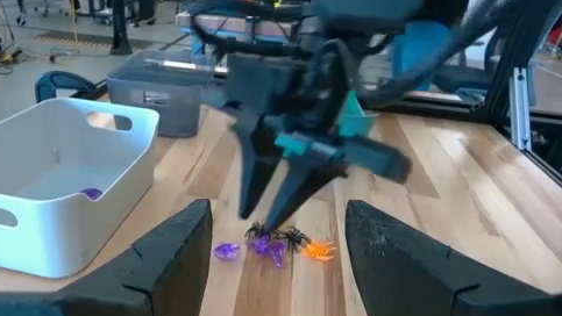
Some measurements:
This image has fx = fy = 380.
From where the camera is, is the spot at (95, 238) the more distant one compared to the spot at (78, 286)?
Options: No | Yes
Yes
What depth would a depth sensor at the camera report for the spot at (450, 294)?
Options: 6 cm | 3 cm | 12 cm
6 cm
I'm trying to figure out how much farther back the spot at (519, 8) is than the spot at (432, 270). Any idea?
Options: 96 cm | 155 cm | 59 cm
59 cm
Which one is farther, camera-wise: the spot at (426, 241) or the spot at (5, 257)?
Options: the spot at (5, 257) | the spot at (426, 241)
the spot at (5, 257)
distance the spot at (78, 286) and the spot at (426, 241)
Options: 7 cm | 3 cm
7 cm
Compute the norm of the vector from the spot at (5, 257) to the spot at (450, 294).
Options: 56 cm | 20 cm | 34 cm | 92 cm
34 cm
